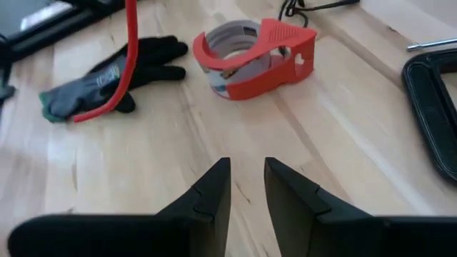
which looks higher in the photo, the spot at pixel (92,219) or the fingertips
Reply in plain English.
The fingertips are higher in the photo.
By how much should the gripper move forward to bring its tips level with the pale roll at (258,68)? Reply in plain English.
Projected onto the approach axis, the distance from the fingertips to the pale roll at (258,68) comes to 157 mm.
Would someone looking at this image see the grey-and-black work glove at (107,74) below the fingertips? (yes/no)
No.
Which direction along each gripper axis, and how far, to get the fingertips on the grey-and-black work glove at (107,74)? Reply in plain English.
Measured from the fingertips in the gripper frame, the grey-and-black work glove at (107,74) lies 198 mm left, 5 mm up and 267 mm forward.
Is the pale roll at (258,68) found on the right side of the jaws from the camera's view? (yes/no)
yes
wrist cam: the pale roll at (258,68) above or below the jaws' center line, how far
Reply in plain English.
In the tool frame, the up-or-down offset from the tool line to the pale roll at (258,68) is 26 mm up.
